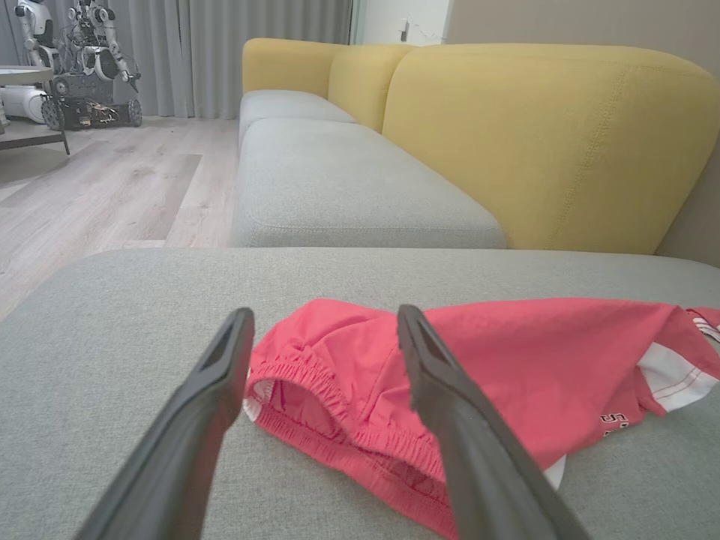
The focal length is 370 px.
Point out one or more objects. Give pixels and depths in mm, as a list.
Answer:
- garment (518, 360): 289 mm

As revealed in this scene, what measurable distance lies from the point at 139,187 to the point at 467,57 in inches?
59.46

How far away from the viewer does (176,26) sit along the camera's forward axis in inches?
121.58

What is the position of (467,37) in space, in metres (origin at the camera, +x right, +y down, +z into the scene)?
(0.453, -0.984, 1.617)

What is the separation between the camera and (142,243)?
47.95 inches

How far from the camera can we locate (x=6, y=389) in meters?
0.254

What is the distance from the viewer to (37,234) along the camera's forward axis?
1.176 meters

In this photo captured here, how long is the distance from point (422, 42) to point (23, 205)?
81.19 inches

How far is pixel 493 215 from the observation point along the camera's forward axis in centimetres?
91.4

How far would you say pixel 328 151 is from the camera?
104.4 centimetres

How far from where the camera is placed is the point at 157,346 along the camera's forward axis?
1.012ft

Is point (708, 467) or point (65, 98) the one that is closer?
point (708, 467)

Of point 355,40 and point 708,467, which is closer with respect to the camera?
point 708,467

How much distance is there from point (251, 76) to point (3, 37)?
87.11 inches

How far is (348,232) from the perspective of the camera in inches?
27.44

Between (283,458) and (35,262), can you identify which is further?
(35,262)

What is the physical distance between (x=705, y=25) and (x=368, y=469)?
1.085 m

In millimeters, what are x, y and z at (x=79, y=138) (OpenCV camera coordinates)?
(-1941, -923, 2359)
